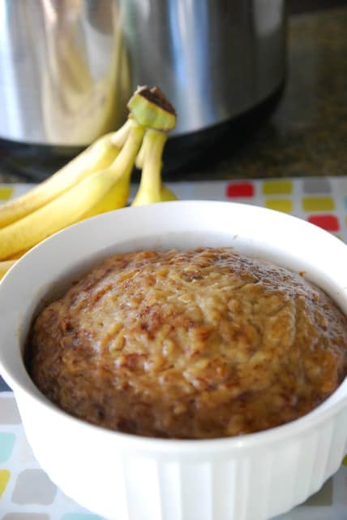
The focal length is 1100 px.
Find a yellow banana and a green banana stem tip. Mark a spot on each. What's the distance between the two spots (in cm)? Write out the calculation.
Yellow banana: pixel (152, 170), depth ≈ 95.4 cm
Green banana stem tip: pixel (152, 109), depth ≈ 91.7 cm
Gap across the image ≈ 4.8 cm
Depth gap = 95.4 - 91.7 = 3.7 cm
Distance = √(gap across the image² + depth gap²) = √(4.8² + 3.7²) = 6.1 cm
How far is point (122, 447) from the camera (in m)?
0.693
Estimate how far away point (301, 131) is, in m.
1.306
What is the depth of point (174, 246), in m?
0.890
